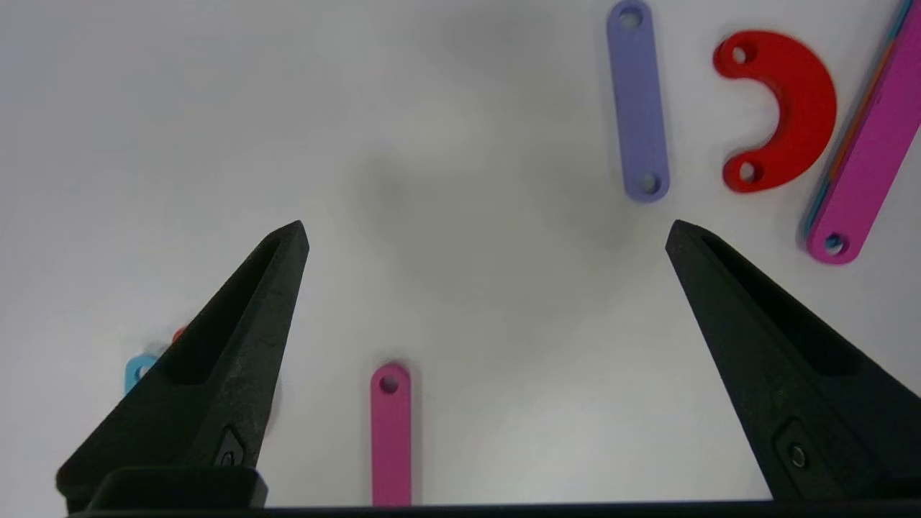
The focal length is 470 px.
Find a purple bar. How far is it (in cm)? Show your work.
Location: (637, 100)
Endpoints: (614, 103), (661, 98)
Apparent size = √((661 - 614)² + (103 - 98)²) = 47 px
Real size ≈ 2.0 cm
Depth = focal length · real size / apparent size = 470 · 2.0 / 47 = 20.0 cm
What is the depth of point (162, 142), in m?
0.233
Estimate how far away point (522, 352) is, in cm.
21.7
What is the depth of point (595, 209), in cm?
21.2
